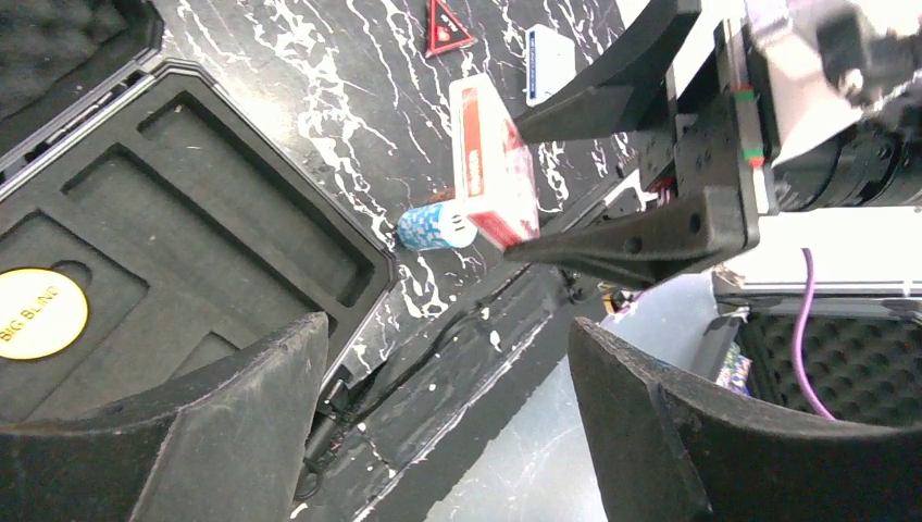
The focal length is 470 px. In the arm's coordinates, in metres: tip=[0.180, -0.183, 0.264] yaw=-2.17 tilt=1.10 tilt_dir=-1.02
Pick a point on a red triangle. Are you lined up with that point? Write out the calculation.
Red triangle: pixel (449, 35)
Where the gripper would land, going straight down: (247, 310)
Error right in the picture ≈ 0.191 m
Error up in the picture ≈ 0.274 m
Picture right, in the arm's axes = (cos(yaw), sin(yaw)) = (cos(-2.17), sin(-2.17)) = (-0.564, -0.826)
Picture up, in the arm's axes = (-sin(yaw), cos(yaw)) = (0.826, -0.564)
Move = error right * picture right + error up * picture up = 0.191 * (-0.564, -0.826) + 0.274 * (0.826, -0.564) = (0.119, -0.312) m
Target = tip + move = (0.180, -0.183) + (0.119, -0.312) = (0.299, -0.495) m
Length of the move = sqrt(0.119^2 + (-0.312)^2) = 0.334 m
Lined up (within 0.02 m)? 0.334 >= 0.02, so no
